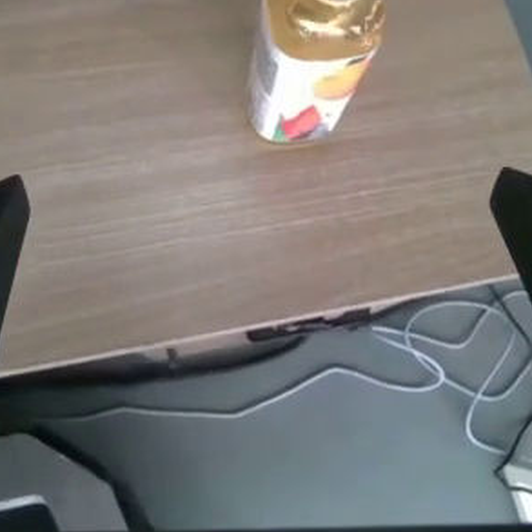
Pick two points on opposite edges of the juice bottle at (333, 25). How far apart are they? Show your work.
Real size ≈ 6.2 cm
Endpoints: (261, 14), (380, 33)
Apparent size = sqrt((380 - 261)^2 + (33 - 14)^2) = 121 px
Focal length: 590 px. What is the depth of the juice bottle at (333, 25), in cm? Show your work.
Depth = focal length * real size / apparent size = 590 * 6.2 / 121 = 30.2 cm
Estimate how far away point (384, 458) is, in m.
1.048
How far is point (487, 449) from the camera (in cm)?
105.1
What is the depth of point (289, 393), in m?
1.076
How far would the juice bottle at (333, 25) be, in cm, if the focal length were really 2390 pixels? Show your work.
Depth = focal length * real size / apparent size = 2390 * 6.2 / 121 = 122.5 cm
